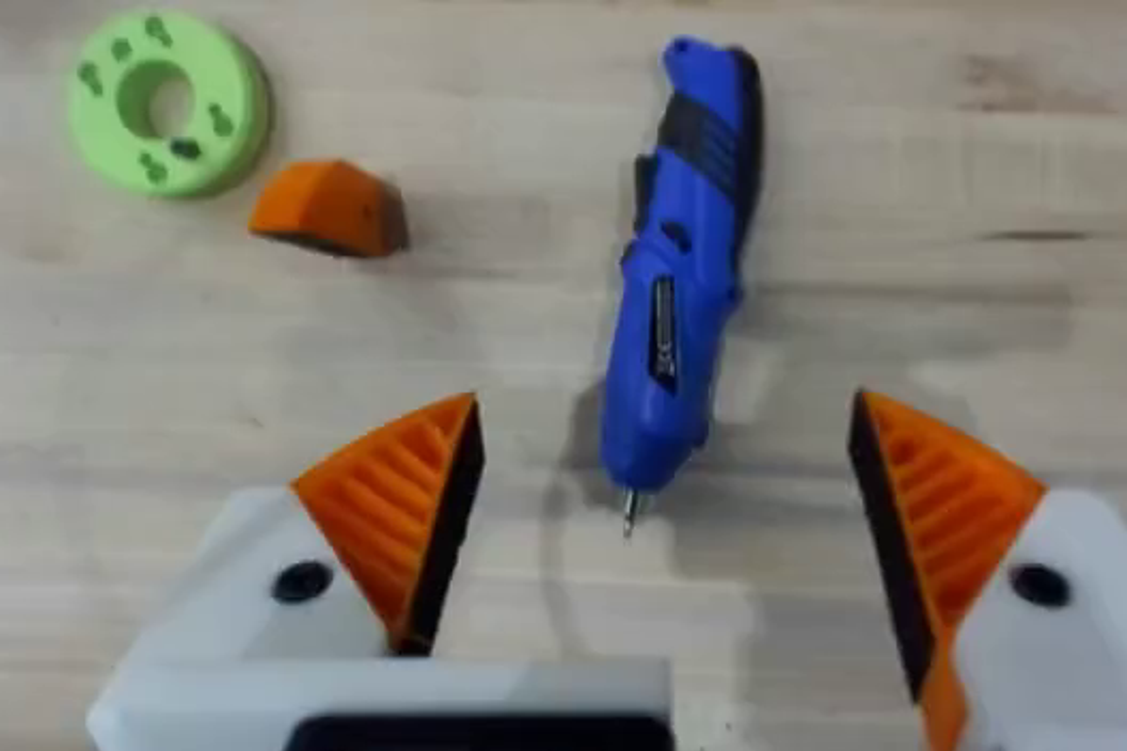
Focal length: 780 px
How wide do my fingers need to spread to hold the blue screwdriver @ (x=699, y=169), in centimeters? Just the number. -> 5.3
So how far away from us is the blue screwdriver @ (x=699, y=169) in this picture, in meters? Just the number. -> 0.335
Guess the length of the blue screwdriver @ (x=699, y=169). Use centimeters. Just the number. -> 19.5
